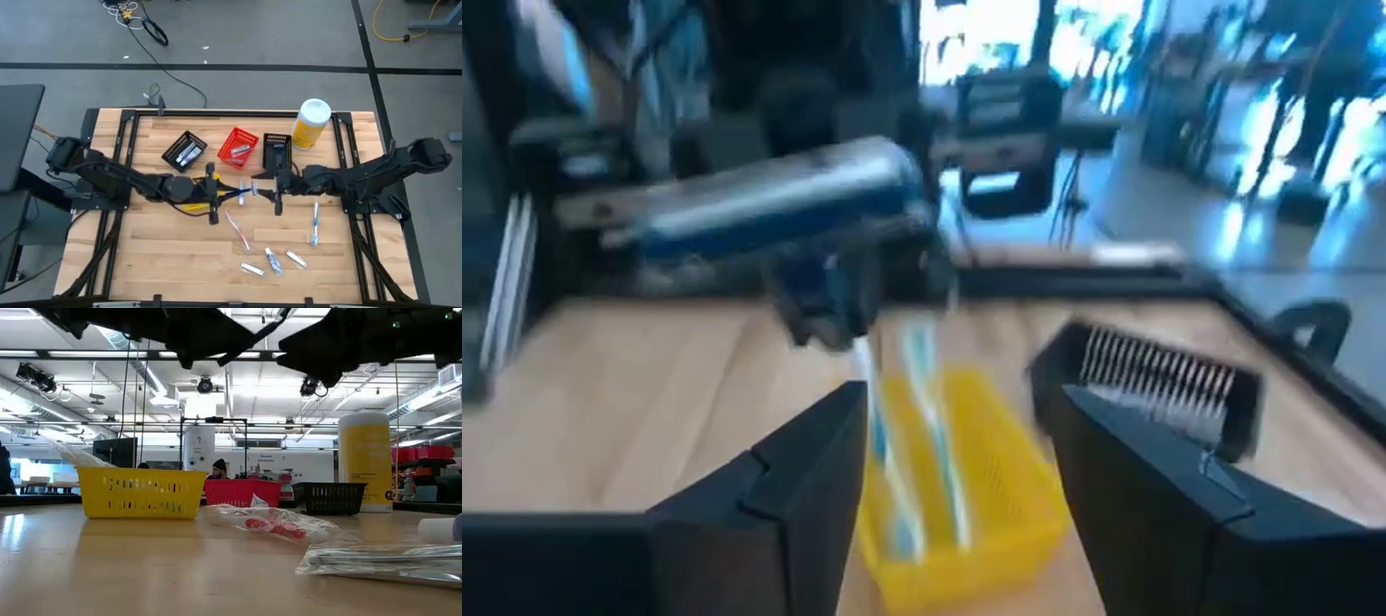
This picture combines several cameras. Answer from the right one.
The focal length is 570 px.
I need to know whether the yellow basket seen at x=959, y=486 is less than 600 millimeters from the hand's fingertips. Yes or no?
yes

